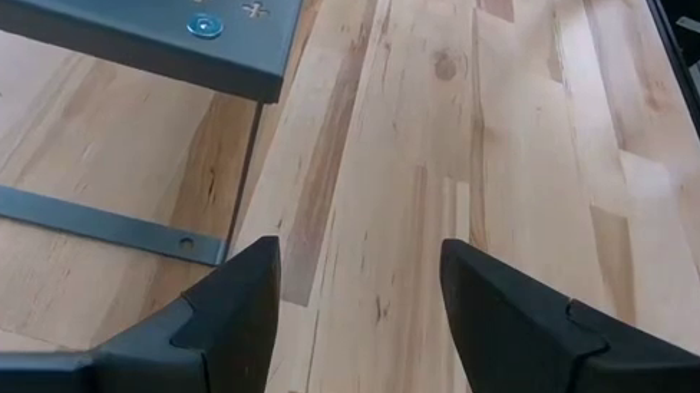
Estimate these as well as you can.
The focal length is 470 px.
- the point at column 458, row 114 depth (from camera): 35.1 centimeters
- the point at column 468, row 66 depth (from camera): 38.6 centimeters
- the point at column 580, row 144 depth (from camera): 37.8 centimeters
